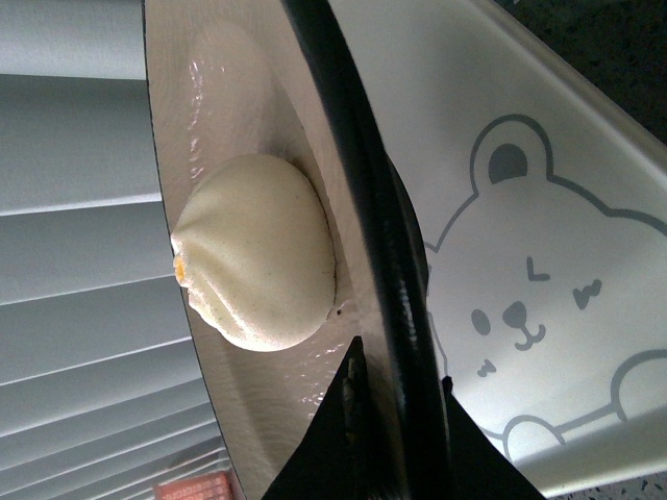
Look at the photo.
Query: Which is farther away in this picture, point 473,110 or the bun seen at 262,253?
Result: The farther one is point 473,110.
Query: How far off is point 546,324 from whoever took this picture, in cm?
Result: 12.7 cm.
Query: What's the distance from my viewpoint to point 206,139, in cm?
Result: It's about 19.3 cm away.
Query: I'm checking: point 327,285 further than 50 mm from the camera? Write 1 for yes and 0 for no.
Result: 1
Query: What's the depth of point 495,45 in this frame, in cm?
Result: The depth is 12.7 cm.
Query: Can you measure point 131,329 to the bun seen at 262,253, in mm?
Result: Approximately 458 mm.
